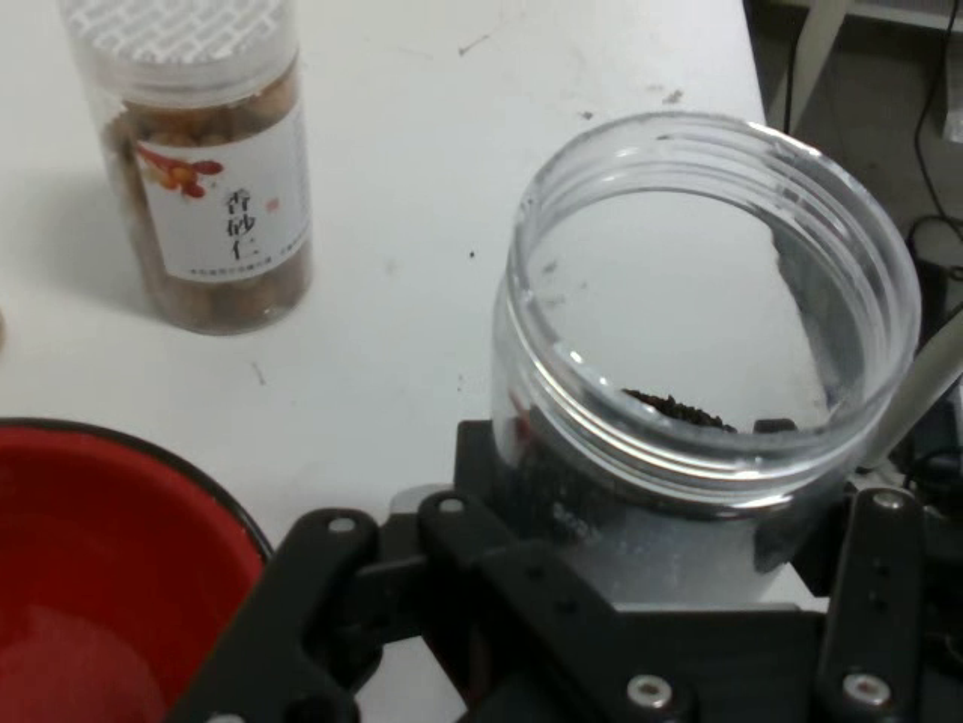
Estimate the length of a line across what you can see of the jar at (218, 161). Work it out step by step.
Real size ≈ 5.9 cm
Edge pixels: (109, 170), (304, 154)
Size in the image = √((304 − 109)² + (170 − 154)²) = 196 px
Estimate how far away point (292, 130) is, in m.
0.28
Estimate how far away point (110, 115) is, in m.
0.26
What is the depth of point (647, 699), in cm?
9.1
